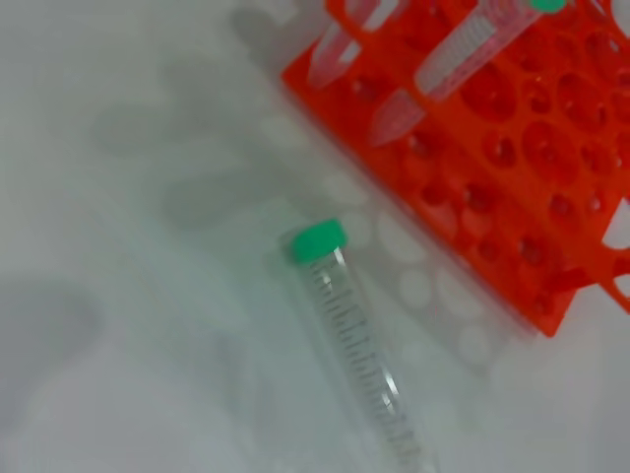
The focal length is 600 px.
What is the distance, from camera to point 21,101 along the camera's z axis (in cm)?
21.5

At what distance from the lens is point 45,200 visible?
0.684ft

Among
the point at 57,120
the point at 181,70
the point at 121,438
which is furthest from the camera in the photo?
the point at 181,70

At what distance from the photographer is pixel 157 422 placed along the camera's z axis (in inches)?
7.92

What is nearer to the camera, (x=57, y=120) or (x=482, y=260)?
(x=57, y=120)

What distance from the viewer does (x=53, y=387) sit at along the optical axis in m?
0.192

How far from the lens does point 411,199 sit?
0.860 feet

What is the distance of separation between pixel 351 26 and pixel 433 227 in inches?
3.73

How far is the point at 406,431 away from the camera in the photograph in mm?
229

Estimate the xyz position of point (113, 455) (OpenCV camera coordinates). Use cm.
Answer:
(-6.2, 6.9, 19.3)

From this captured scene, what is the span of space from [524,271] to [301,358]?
116mm

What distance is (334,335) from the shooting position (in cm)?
23.2

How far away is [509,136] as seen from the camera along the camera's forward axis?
0.757ft

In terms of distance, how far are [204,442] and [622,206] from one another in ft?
0.857

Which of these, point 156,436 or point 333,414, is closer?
point 156,436

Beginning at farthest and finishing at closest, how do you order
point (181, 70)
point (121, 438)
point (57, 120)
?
point (181, 70), point (57, 120), point (121, 438)

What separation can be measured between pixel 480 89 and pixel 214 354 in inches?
5.86

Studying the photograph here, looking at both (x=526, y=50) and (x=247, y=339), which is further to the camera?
(x=526, y=50)

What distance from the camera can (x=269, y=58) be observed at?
0.265m

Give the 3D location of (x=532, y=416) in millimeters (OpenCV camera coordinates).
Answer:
(98, 77, 264)

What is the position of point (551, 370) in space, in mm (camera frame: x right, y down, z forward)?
(111, 60, 276)

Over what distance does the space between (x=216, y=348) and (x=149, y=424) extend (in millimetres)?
34

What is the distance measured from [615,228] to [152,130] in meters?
0.247
